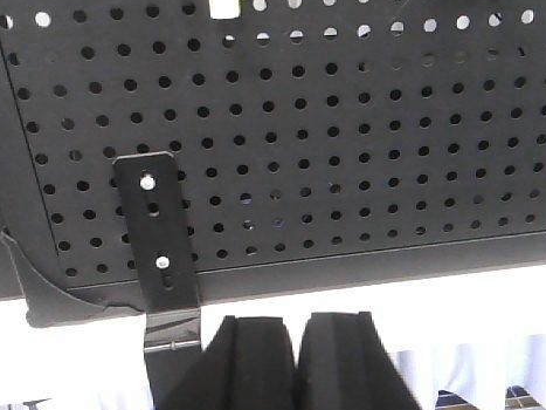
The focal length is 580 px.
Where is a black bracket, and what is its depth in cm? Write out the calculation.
Pixel: (149, 186)
Opposite edges: (142, 154), (178, 342)
Size in pixels = sqrt((178 - 142)^2 + (342 - 154)^2) = 191 px
True size: about 10.0 cm
Depth = focal length * true size / size in pixels = 580 * 10.0 / 191 = 30.4 cm
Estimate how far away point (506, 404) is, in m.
1.364
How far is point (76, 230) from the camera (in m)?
0.301
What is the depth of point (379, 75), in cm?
28.4
